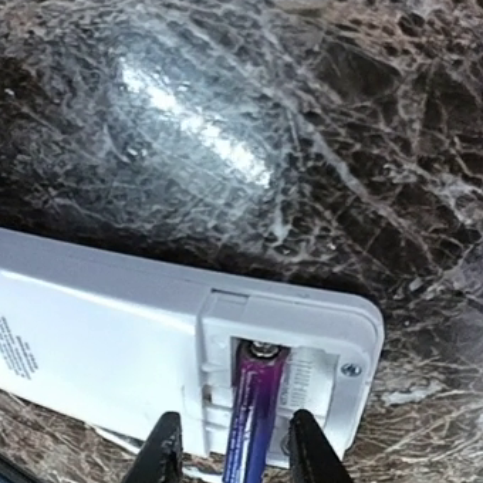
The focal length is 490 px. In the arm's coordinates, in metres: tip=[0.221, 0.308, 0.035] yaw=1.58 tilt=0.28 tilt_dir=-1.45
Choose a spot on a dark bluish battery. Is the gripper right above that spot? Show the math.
Dark bluish battery: pixel (262, 361)
Spot straight below the gripper: (242, 412)
Offset right in the picture: about 0.003 m
Offset up in the picture: about 0.014 m
Picture right, in the arm's axes = (cos(yaw), sin(yaw)) = (cos(1.58), sin(1.58)) = (-0.009, 1.000)
Picture up, in the arm's axes = (-sin(yaw), cos(yaw)) = (-1.000, -0.009)
Move = offset right * picture right + offset up * picture up = 0.003 * (-0.009, 1.000) + 0.014 * (-1.000, -0.009) = (-0.014, 0.003) m
Goal = tip + move = (0.221, 0.308) + (-0.014, 0.003) = (0.207, 0.311) m
Length of the move = sqrt((-0.014)^2 + 0.003^2) = 0.014 m
Lined up (within 0.02 m)? 0.014 < 0.02, so yes
